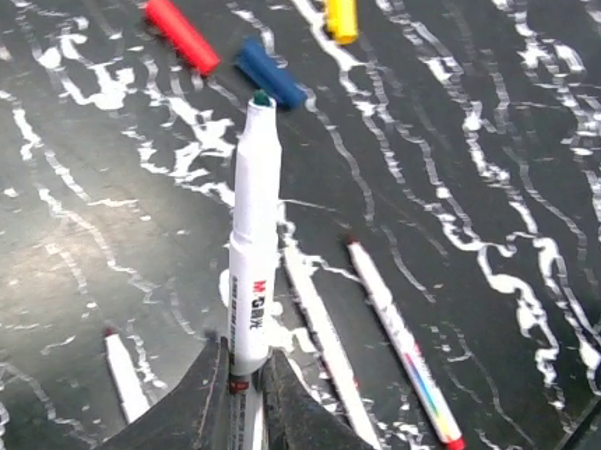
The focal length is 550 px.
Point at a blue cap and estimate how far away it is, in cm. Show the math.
Location: (252, 62)
Edges: (242, 49), (298, 106)
Apparent size = √((298 − 242)² + (106 − 49)²) = 80 px
Physical size ≈ 4.0 cm
Depth = focal length × physical size ÷ apparent size = 550 × 4.0 ÷ 80 = 27.5 cm
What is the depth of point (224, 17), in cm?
28.5
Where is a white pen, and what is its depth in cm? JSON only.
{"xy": [435, 404], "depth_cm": 29.8}
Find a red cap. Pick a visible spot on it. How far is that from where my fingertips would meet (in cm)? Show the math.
Where the fingertips would meet: pixel (246, 362), depth ≈ 14.9 cm
Red cap: pixel (161, 13), depth ≈ 26.0 cm
Ahead = object depth − fingertip depth = 26.0 − 14.9 = 11.1 cm
Right of the fingertips ≈ -4.2 cm
Down from the fingertips ≈ -15.2 cm
Distance = √(ahead² + right² + down²) = √(11.1² + (-4.2)² + (-15.2)²) = 19.3 cm
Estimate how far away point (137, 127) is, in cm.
26.0
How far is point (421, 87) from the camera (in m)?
0.333
